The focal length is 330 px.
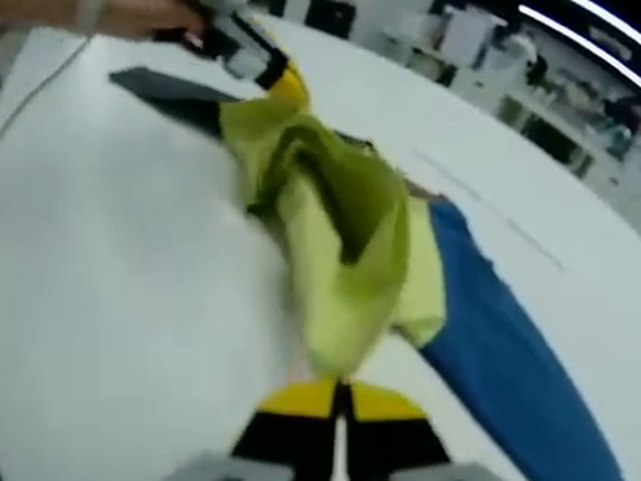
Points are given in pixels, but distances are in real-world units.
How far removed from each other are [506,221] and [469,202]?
64mm

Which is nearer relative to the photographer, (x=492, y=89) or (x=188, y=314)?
(x=188, y=314)

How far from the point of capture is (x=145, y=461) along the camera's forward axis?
125mm

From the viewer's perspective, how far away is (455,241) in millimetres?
325

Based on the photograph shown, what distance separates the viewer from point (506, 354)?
0.764 ft

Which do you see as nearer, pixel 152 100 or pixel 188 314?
pixel 188 314

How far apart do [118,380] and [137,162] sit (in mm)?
229

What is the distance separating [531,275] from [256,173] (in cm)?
32.8

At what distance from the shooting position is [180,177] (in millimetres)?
294

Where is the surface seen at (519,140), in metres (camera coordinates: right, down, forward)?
(0.578, -0.291, 0.793)

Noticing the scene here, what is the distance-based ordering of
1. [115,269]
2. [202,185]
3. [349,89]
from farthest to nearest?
[349,89]
[202,185]
[115,269]

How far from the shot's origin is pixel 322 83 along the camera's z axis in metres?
0.621

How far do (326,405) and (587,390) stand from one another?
1.006 feet

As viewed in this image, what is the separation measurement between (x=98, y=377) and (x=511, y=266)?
1.311 feet

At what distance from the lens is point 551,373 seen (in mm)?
226

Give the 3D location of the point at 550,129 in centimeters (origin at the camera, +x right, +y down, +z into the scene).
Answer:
(221.5, -106.6, 245.0)

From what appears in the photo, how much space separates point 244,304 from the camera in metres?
0.216

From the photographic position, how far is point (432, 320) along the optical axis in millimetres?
230

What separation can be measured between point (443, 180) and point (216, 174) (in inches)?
11.97

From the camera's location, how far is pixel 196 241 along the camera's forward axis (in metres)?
0.244

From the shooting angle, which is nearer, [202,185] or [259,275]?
[259,275]

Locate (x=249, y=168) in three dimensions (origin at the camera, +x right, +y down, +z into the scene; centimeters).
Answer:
(-7.0, -7.0, 30.8)

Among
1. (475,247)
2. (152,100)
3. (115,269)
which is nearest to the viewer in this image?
(115,269)
